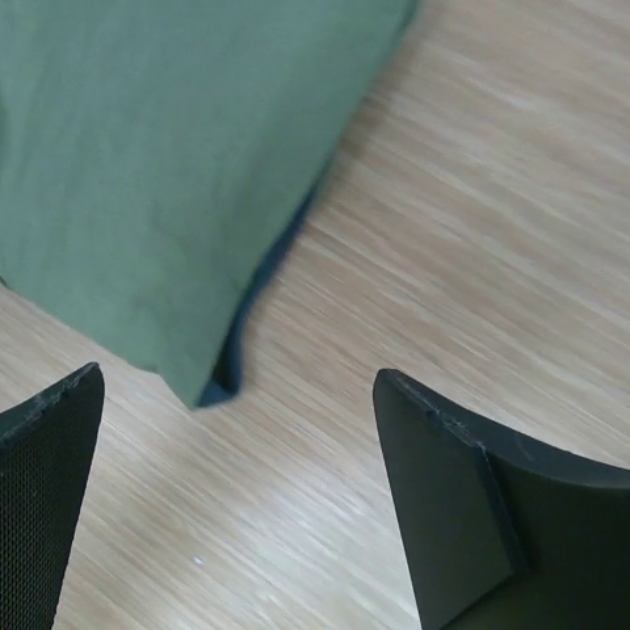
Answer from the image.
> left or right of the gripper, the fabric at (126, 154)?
Left
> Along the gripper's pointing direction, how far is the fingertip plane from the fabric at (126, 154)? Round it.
0.16 metres
